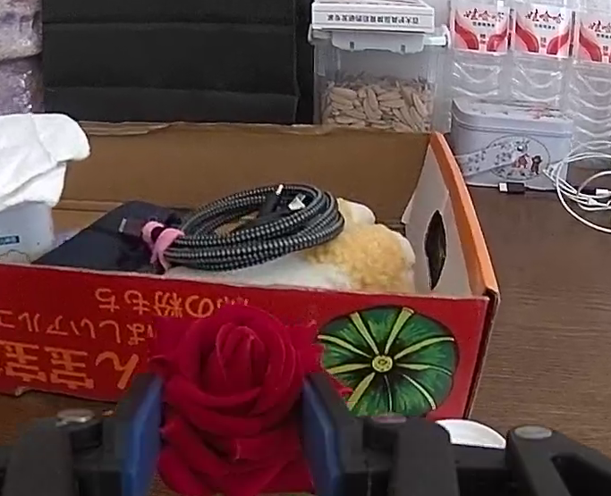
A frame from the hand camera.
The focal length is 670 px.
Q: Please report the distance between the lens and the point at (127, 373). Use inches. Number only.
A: 10.3
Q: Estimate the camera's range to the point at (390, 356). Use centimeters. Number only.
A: 24.4
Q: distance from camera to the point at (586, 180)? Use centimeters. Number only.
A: 56.9
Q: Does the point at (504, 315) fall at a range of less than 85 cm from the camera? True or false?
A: True
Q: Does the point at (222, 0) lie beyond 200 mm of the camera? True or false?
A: True
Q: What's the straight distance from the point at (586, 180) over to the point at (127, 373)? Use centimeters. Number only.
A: 46.5
